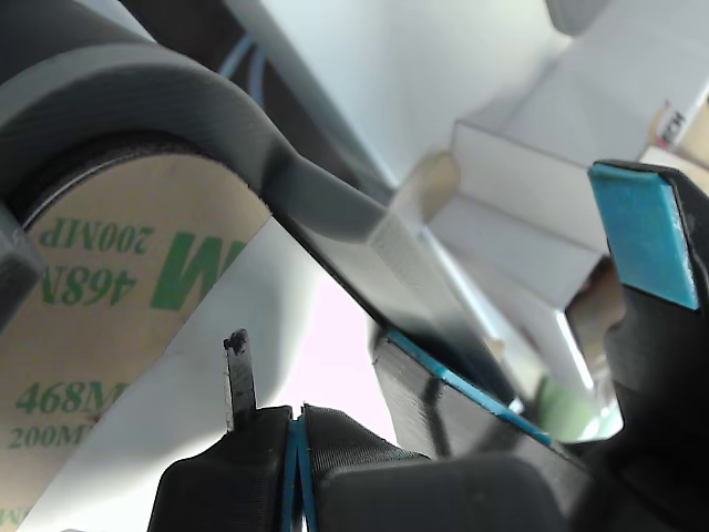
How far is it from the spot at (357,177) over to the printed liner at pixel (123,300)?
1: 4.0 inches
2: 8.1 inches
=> 2
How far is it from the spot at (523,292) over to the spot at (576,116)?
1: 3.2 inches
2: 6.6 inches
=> 1
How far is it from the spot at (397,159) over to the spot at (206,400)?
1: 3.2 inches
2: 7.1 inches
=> 2
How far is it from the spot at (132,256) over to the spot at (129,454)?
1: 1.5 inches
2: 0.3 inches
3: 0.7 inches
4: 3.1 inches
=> 1
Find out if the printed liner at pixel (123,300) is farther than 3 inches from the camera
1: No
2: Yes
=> 2
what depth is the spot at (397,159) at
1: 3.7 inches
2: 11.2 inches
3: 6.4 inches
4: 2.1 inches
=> 2
